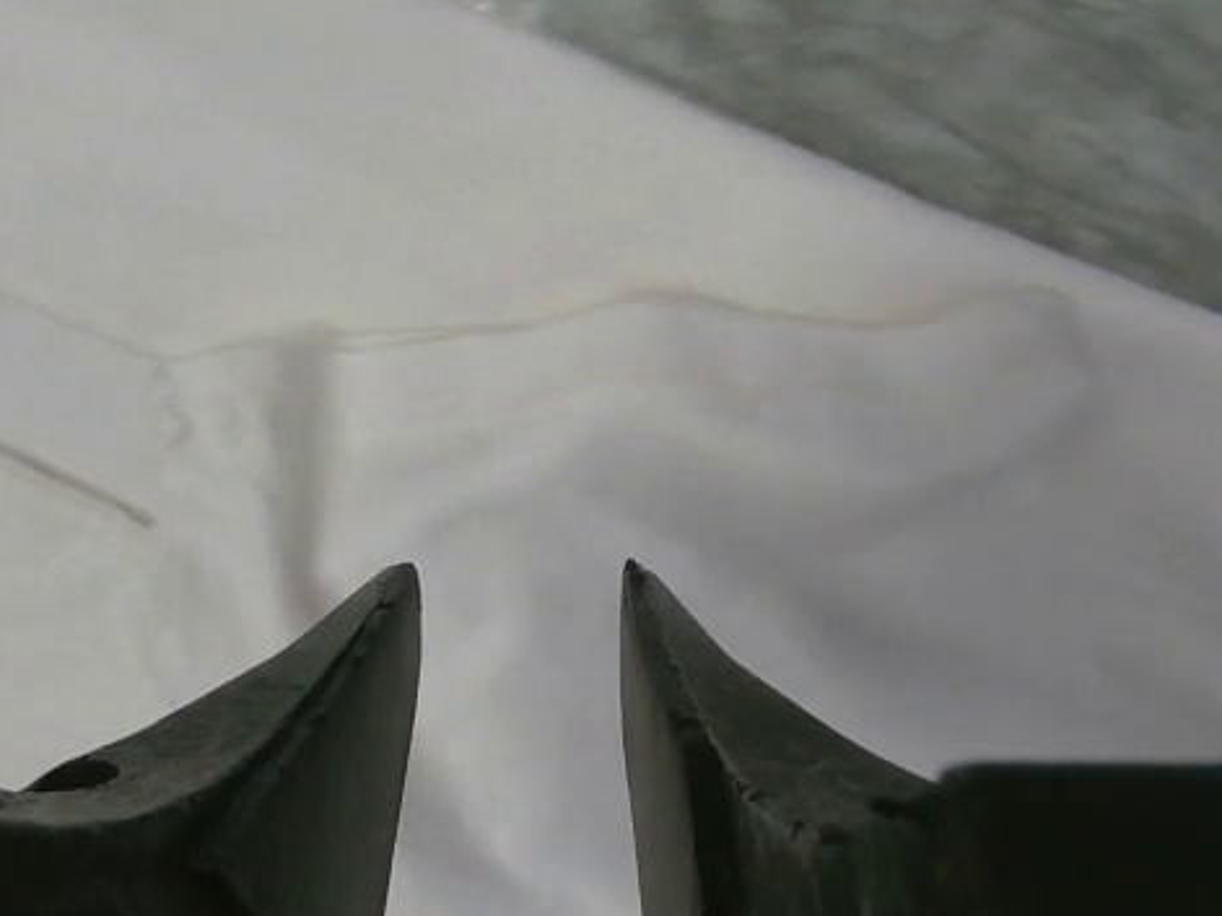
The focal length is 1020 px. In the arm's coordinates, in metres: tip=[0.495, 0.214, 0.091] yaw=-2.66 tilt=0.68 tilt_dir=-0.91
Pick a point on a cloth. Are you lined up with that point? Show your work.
Cloth: at (172, 276)
Spot straight below the gripper: (576, 483)
Error right in the picture ≈ -0.086 m
Error up in the picture ≈ 0.043 m
Picture right, in the arm's axes = (cos(yaw), sin(yaw)) = (cos(-2.66), sin(-2.66)) = (-0.886, -0.463)
Picture up, in the arm's axes = (-sin(yaw), cos(yaw)) = (0.463, -0.886)
Move = error right × picture right + error up × picture up = -0.086 × (-0.886, -0.463) + 0.043 × (0.463, -0.886) = (0.096, 0.002) m
Target = tip + move = (0.495, 0.214) + (0.096, 0.002) = (0.591, 0.216) m
Distance to move = √(0.096² + 0.002²) = 0.096 m
Lined up (within 0.02 m)? 0.096 ≥ 0.02, so no
